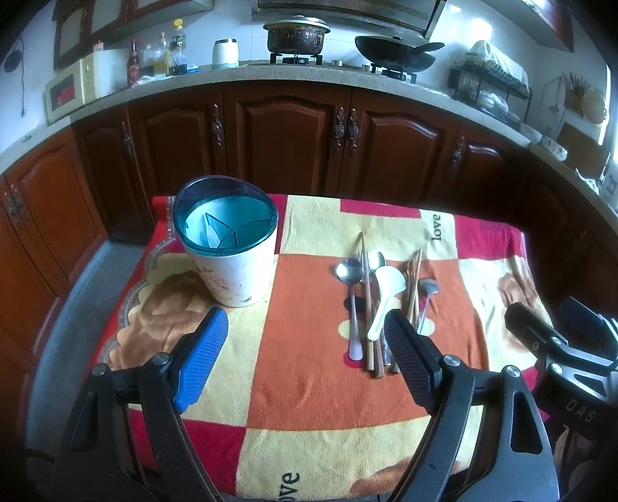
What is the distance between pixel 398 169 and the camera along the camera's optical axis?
0.767 meters

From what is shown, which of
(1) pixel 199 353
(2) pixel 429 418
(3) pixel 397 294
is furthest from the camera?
(3) pixel 397 294

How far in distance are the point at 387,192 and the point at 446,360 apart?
2.785ft

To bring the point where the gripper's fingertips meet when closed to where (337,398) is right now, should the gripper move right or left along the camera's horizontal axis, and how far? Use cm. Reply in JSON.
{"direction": "right", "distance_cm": 3.7}

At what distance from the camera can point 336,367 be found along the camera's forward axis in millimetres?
262

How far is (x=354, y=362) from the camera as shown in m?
0.267

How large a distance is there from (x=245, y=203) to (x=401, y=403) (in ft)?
1.053

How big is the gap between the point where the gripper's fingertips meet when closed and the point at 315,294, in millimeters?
212

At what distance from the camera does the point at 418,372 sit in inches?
2.97

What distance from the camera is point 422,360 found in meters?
0.076

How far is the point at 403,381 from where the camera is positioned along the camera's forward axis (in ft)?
0.809

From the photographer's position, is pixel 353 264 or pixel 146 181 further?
pixel 146 181

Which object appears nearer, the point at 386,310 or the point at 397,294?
the point at 386,310

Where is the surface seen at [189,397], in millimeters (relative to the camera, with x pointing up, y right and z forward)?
(-52, -42, 67)

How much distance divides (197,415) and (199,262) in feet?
0.576

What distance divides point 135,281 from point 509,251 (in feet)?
2.554

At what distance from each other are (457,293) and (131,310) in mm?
538

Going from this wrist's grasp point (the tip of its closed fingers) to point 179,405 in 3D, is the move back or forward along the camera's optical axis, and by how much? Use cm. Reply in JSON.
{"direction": "back", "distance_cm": 7.3}

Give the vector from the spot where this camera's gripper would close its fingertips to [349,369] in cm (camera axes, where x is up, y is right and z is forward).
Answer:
(-10.6, 5.3, 12.9)

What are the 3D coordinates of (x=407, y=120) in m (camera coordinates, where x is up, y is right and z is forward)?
(0.434, 0.334, 0.639)

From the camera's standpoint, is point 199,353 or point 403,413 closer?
point 199,353

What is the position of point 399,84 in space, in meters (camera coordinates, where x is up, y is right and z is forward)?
(0.505, 0.283, 0.542)

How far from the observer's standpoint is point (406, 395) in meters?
0.234

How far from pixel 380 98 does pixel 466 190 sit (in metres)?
0.517

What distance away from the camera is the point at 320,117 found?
659mm

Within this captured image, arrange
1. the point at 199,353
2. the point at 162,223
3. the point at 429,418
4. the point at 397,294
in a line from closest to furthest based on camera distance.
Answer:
1. the point at 199,353
2. the point at 429,418
3. the point at 397,294
4. the point at 162,223

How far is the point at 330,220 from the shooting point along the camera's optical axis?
0.412m
